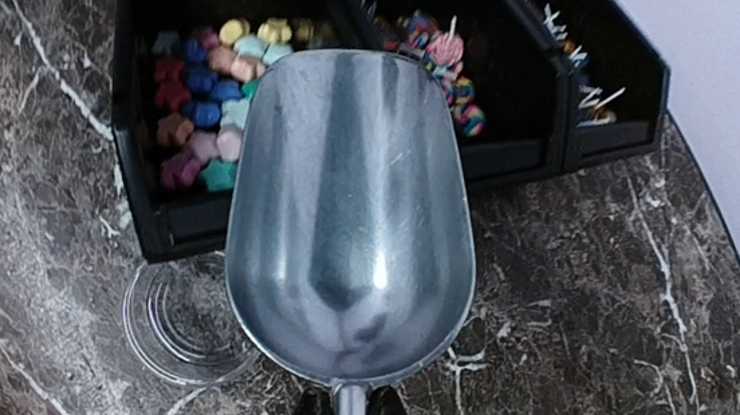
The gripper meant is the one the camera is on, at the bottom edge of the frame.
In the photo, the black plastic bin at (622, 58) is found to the right of the gripper.
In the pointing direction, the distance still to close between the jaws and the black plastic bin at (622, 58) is 261 millimetres.
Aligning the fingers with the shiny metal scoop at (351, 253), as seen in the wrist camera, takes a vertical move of 24 millimetres up.
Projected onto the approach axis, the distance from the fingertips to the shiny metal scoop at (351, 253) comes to 27 millimetres.
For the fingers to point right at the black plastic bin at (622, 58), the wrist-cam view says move up.
